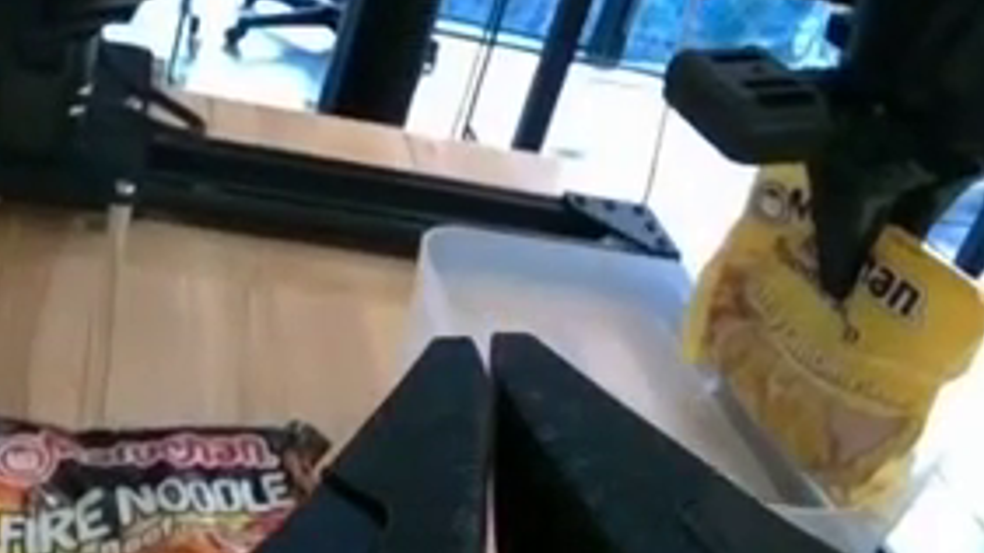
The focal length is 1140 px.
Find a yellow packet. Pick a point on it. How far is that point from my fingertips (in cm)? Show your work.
Where the fingertips would meet: at (495, 381), depth ≈ 10.9 cm
Yellow packet: at (838, 372), depth ≈ 44.0 cm
Ahead = object depth − fingertip depth = 44.0 − 10.9 = 33.1 cm
Right of the fingertips ≈ 16.5 cm
Down from the fingertips ≈ 5.3 cm
Straight-line distance = √(ahead² + right² + down²) = √(33.1² + 16.5² + 5.3²) = 37.4 cm
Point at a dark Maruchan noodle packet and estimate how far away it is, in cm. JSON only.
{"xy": [99, 519], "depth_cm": 35.4}
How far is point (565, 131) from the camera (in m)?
3.146
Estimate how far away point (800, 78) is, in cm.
40.5
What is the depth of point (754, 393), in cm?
48.6
